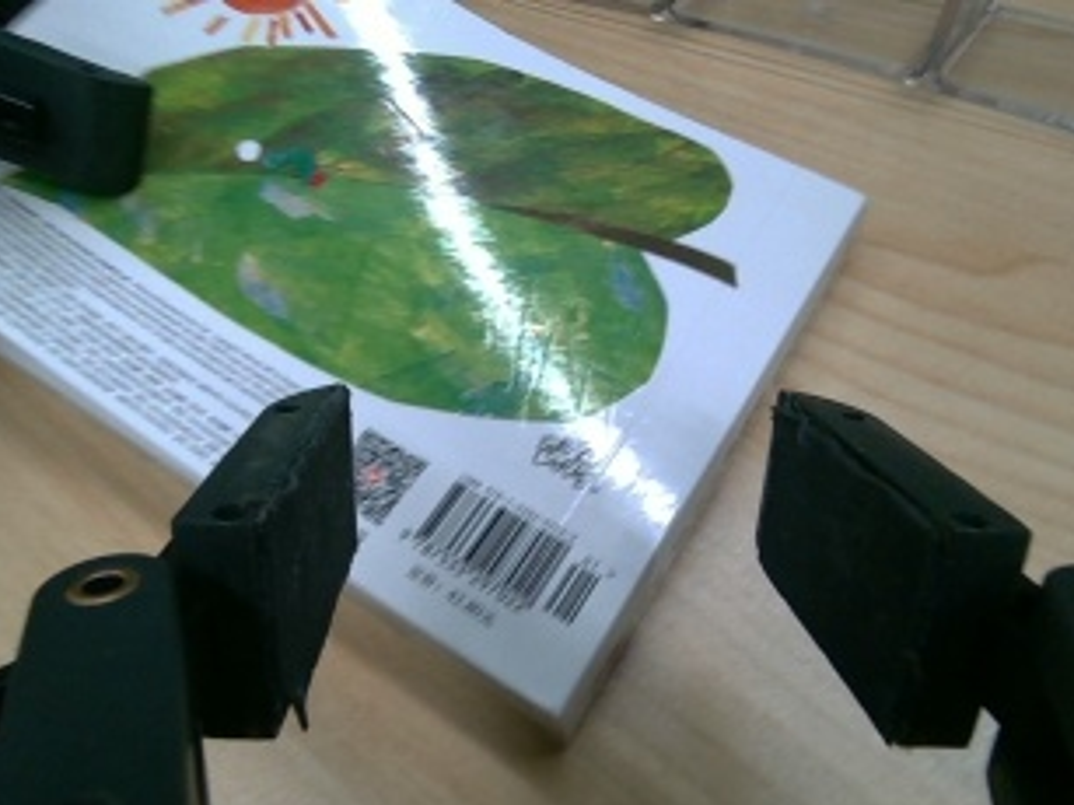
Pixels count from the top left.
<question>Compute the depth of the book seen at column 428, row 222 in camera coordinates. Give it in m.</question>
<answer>roughly 0.163 metres</answer>
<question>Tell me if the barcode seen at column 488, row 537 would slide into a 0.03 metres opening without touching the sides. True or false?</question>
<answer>true</answer>
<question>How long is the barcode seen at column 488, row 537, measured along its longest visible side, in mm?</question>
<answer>roughly 22 millimetres</answer>
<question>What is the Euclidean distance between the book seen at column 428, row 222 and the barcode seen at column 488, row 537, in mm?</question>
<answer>roughly 72 millimetres</answer>
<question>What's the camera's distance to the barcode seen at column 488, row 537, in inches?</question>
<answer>roughly 5.1 inches</answer>
